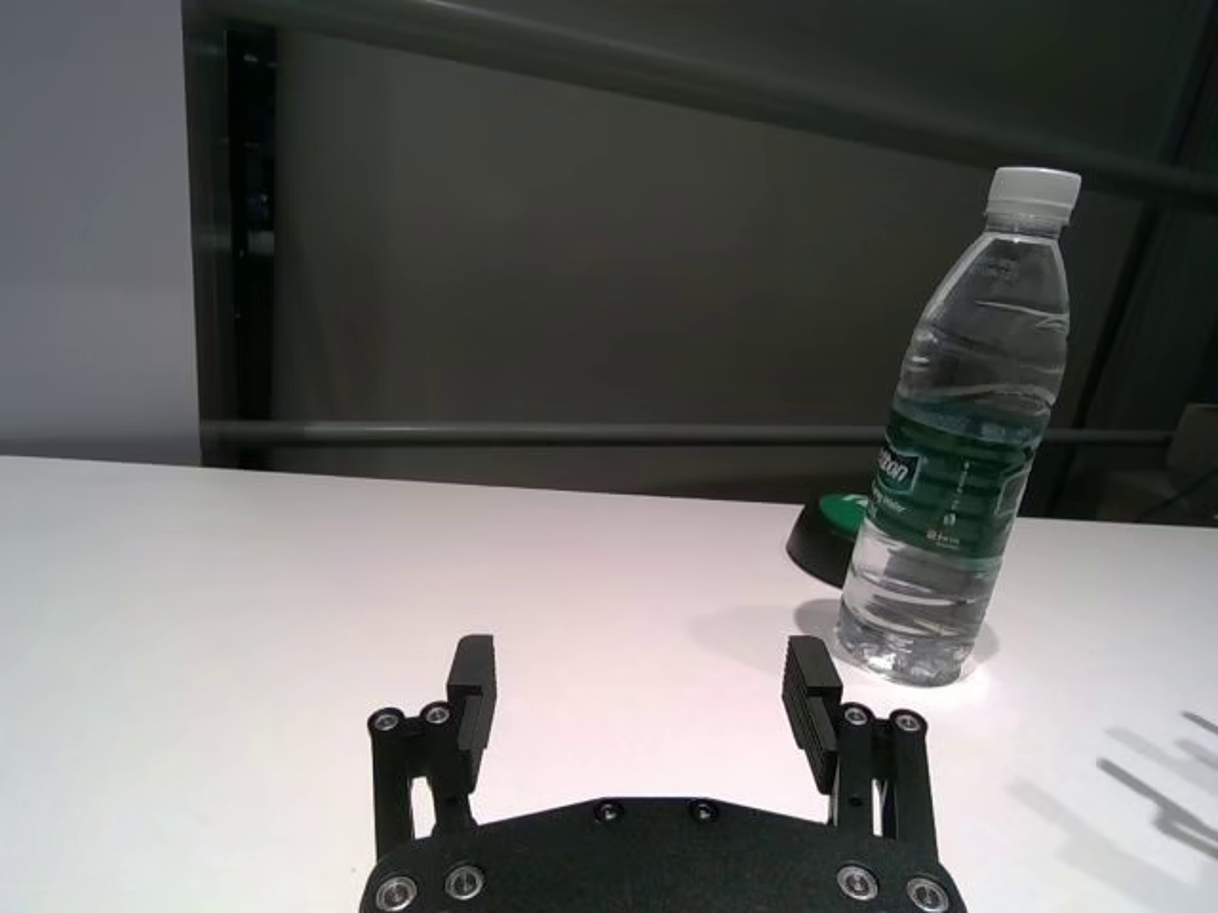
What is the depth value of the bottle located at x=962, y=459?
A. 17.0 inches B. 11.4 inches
B
